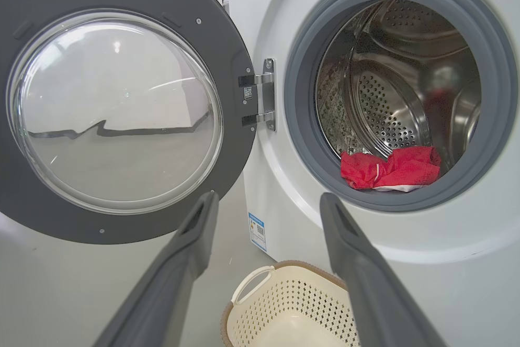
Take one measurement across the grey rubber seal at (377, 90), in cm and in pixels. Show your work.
Physical span: about 32.7 cm
Edge pixels: (284, 90), (517, 90)
Span in pixels = 517 - 284 = 233 px
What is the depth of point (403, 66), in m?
0.65
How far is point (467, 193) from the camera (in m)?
0.32
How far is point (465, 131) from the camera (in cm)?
58.1
